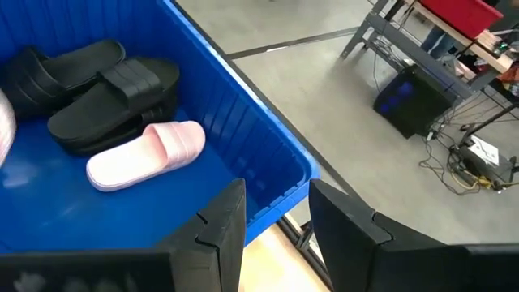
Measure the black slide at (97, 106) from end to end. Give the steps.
True size ≈ 26.1 cm
Opposite edges: (51, 132), (174, 64)
Size in the image = √((174 − 51)² + (132 − 64)²) = 141 px
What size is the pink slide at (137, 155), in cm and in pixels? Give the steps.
True size ≈ 23.1 cm
Opposite edges: (88, 174), (202, 132)
Size in the image = √((202 − 88)² + (174 − 132)²) = 121 px
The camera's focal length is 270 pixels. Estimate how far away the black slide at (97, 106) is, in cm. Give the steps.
Distance from the camera = focal length × true size / size in the image = 270 × 26.1 / 141 = 50.0 cm
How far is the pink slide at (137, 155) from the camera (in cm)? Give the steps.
Distance from the camera = focal length × true size / size in the image = 270 × 23.1 / 121 = 51.5 cm
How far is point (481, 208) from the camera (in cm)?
232.8
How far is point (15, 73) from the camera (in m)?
0.481
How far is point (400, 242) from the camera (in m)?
0.060
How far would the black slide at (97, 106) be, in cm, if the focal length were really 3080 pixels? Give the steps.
Distance from the camera = focal length × true size / size in the image = 3080 × 26.1 / 141 = 570.1 cm
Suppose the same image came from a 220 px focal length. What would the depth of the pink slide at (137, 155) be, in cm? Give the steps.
Distance from the camera = focal length × true size / size in the image = 220 × 23.1 / 121 = 42.0 cm
